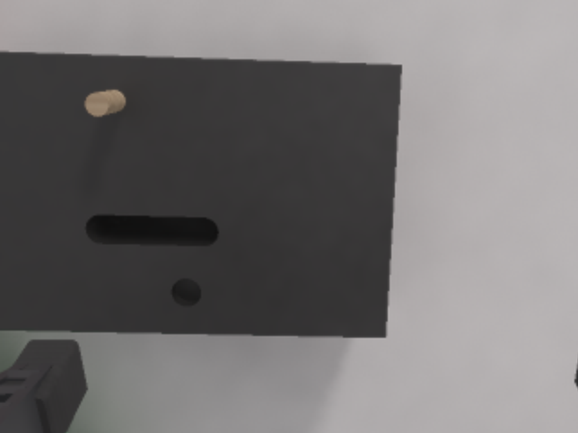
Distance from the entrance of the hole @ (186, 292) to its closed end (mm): 5 mm
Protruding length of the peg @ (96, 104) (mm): 15 mm
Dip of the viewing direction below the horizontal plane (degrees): 78°
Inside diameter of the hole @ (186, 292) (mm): 8 mm
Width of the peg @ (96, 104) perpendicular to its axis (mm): 5 mm
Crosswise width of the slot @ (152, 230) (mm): 8 mm
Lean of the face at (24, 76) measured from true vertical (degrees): 90°
